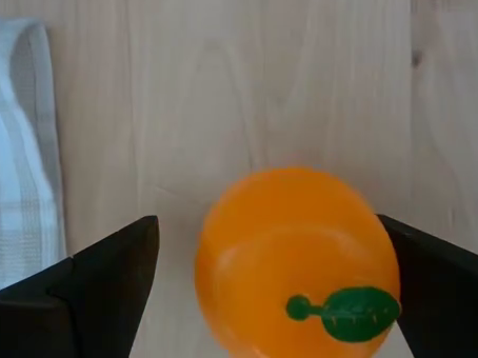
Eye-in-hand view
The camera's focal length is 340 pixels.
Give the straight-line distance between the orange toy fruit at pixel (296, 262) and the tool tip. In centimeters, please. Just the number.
4.4
